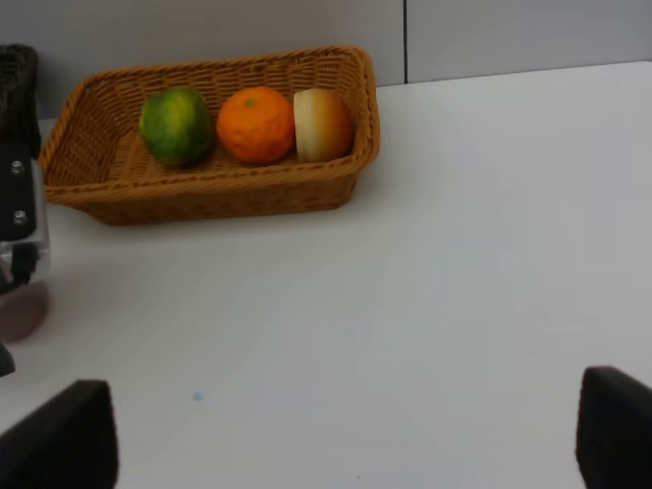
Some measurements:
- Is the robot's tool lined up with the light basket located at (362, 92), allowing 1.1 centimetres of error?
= No.
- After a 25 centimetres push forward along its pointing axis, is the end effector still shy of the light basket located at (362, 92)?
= Yes.
